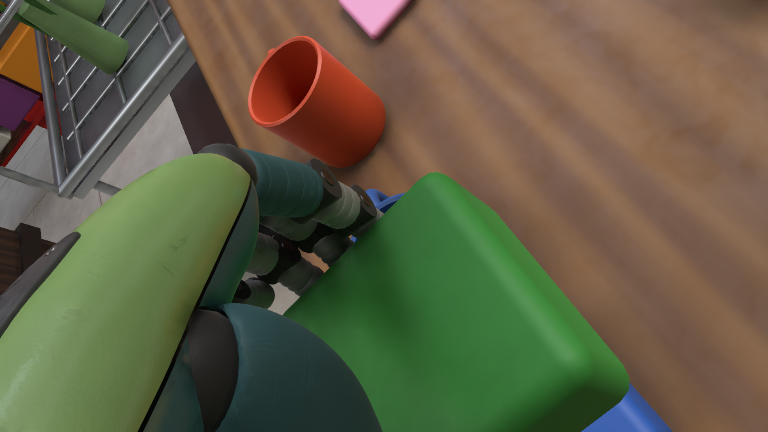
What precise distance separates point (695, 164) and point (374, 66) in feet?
0.965

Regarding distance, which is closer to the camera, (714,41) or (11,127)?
(714,41)

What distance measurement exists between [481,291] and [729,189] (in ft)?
0.742

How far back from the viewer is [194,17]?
0.781 m

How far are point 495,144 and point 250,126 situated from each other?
30.1 centimetres

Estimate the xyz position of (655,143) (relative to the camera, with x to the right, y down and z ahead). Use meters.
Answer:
(0.168, -0.045, 0.354)

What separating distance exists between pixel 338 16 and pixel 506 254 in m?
0.476

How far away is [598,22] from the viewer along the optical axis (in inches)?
15.98

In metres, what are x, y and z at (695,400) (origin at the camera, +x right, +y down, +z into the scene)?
(0.162, 0.096, 0.298)

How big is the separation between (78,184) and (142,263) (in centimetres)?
131.7

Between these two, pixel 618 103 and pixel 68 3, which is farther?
pixel 68 3

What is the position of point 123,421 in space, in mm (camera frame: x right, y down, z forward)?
(-34, 27, 75)

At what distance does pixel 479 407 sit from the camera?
159mm

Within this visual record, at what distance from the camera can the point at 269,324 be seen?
0.101 metres

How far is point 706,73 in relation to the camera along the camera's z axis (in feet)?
1.147

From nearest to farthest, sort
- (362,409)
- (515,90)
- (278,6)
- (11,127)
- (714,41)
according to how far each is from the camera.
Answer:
1. (362,409)
2. (714,41)
3. (515,90)
4. (278,6)
5. (11,127)

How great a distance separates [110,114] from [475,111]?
1.080 metres

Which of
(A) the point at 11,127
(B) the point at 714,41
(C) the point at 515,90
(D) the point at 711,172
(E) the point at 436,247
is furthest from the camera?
(A) the point at 11,127

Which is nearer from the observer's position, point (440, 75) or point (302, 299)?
point (302, 299)

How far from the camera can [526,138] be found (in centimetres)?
40.9

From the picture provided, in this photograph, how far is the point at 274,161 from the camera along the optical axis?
15.6cm

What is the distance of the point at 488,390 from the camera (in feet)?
0.521

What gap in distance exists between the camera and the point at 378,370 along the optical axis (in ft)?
0.599
